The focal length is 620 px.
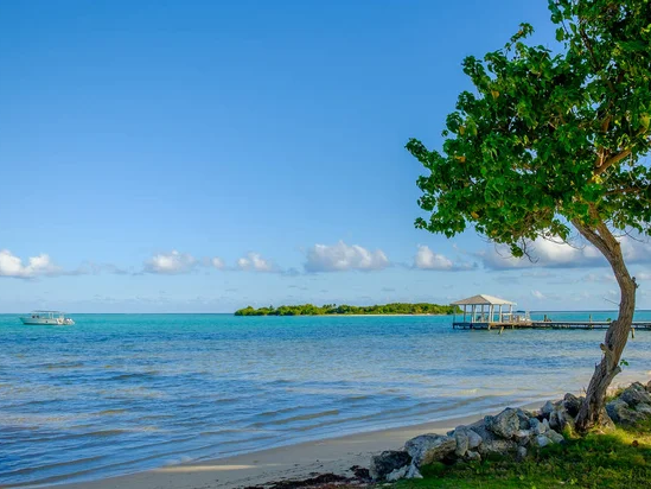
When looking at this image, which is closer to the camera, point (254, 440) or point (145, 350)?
point (254, 440)

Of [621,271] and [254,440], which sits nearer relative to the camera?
[621,271]

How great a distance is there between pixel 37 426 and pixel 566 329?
6886 cm

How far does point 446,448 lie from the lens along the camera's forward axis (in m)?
8.55

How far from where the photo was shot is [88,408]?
60.3 feet

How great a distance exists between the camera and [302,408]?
17760mm

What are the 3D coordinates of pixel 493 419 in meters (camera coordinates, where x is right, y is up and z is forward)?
(2.51, -2.61, 9.31)

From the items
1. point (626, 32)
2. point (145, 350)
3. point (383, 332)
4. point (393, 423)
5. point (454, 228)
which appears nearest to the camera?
point (626, 32)

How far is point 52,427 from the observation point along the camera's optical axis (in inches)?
606

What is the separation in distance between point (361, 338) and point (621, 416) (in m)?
54.5

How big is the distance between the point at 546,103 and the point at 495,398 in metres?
14.0

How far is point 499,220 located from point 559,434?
337 centimetres

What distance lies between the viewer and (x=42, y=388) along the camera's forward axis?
23.3m

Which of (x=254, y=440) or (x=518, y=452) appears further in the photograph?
(x=254, y=440)

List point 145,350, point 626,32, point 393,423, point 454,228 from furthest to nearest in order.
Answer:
1. point 145,350
2. point 393,423
3. point 454,228
4. point 626,32

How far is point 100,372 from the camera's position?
97.7 ft

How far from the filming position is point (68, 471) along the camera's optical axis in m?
11.3

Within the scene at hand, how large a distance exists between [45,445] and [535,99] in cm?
1207

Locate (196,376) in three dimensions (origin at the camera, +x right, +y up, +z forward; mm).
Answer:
(-5639, -5768, 27052)

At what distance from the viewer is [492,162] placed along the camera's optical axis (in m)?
6.98

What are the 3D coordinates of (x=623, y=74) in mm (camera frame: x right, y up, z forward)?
(3756, 2148, 7884)

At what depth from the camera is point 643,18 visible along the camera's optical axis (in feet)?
24.6

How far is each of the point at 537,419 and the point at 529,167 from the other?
169 inches
